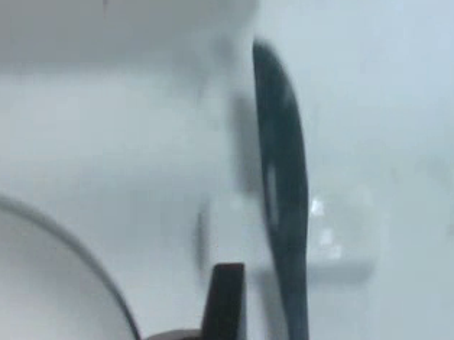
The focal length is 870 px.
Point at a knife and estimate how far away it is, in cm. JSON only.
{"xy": [276, 103], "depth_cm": 35.4}
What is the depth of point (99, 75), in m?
0.381
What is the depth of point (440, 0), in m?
0.414
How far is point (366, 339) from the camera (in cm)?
35.4
